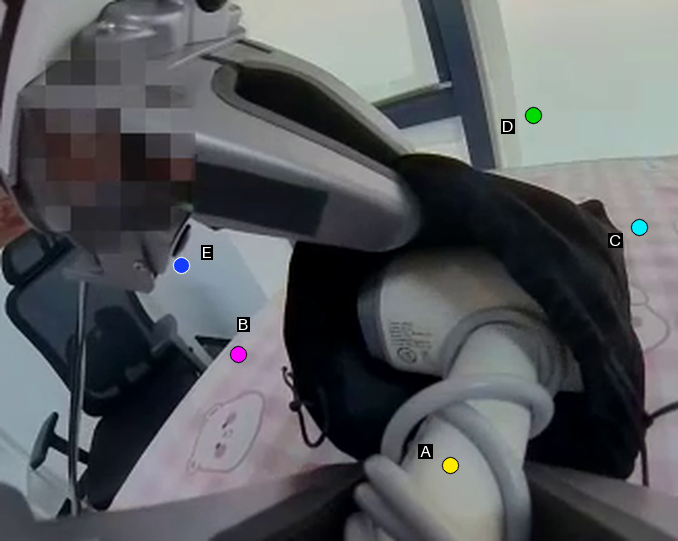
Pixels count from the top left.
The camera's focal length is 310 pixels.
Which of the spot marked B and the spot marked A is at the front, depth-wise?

The spot marked A.

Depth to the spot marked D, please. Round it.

78 centimetres.

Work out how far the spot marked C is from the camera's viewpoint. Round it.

24 centimetres.

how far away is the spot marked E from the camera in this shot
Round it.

169 centimetres.

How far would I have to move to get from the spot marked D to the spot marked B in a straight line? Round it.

97 centimetres.

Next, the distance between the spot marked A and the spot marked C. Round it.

35 centimetres.

